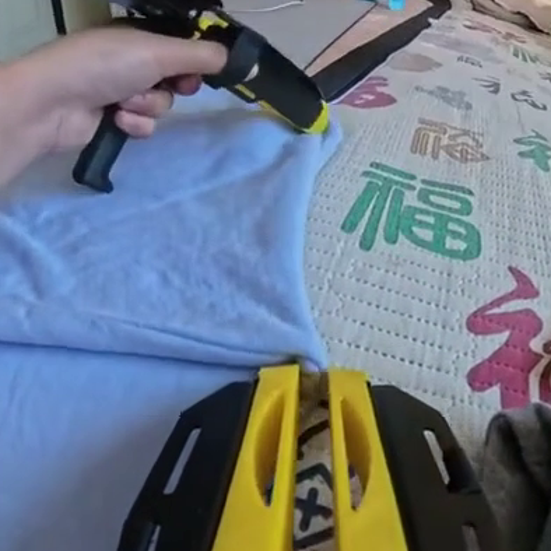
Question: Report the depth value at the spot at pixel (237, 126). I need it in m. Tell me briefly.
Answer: In this image, the depth of the spot at pixel (237, 126) is roughly 0.359 m.

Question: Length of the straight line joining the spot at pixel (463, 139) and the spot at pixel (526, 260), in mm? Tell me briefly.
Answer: distance from the spot at pixel (463, 139) to the spot at pixel (526, 260) is roughly 201 mm

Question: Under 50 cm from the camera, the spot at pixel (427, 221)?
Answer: Yes

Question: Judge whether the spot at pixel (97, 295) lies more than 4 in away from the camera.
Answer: Yes

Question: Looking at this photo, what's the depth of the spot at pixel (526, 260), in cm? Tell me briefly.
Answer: The camera sees the spot at pixel (526, 260) at a depth of 27.6 cm.

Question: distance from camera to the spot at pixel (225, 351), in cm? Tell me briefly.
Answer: The camera is separated from the spot at pixel (225, 351) by 20.4 cm.

